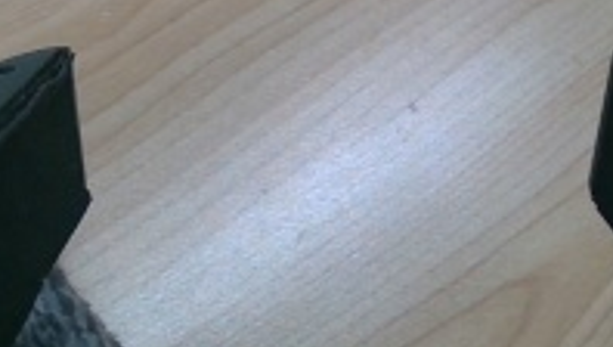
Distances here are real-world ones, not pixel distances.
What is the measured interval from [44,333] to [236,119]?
72mm

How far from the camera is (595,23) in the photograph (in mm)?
210

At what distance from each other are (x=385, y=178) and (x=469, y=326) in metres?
0.041

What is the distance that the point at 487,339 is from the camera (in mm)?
159

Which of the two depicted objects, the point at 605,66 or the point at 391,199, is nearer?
the point at 391,199

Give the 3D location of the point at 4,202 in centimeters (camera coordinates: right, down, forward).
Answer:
(-3.6, 0.3, 8.0)

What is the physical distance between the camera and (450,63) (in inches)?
7.75

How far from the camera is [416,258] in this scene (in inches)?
6.57

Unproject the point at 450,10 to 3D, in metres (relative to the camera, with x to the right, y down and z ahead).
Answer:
(0.045, -0.051, 0.207)

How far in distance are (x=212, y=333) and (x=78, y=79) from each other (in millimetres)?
79

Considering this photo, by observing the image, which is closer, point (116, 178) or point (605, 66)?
point (116, 178)

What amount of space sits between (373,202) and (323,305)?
0.097 feet

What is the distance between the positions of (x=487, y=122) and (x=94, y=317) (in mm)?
114

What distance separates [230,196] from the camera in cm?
17.0

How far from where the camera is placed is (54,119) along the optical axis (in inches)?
3.68

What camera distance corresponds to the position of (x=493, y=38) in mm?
203

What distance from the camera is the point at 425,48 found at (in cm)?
19.9

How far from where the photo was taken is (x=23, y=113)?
84 millimetres

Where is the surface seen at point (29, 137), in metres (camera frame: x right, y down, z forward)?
(-0.035, -0.005, 0.085)

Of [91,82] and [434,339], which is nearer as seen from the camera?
[434,339]
